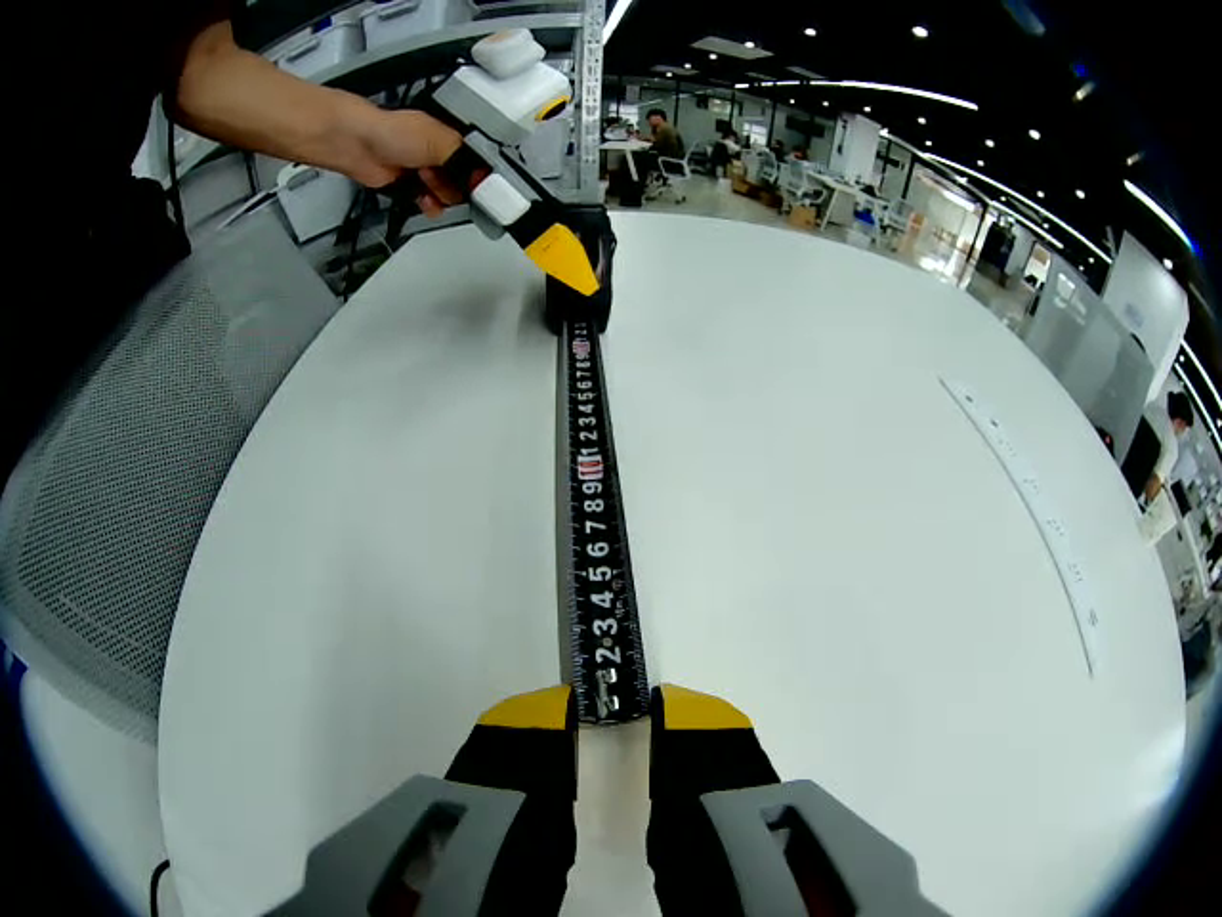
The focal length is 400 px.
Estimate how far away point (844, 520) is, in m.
0.17
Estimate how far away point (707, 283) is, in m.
0.33
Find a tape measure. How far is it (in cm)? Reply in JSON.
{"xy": [608, 679], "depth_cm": 10.9}
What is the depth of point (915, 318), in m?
0.34
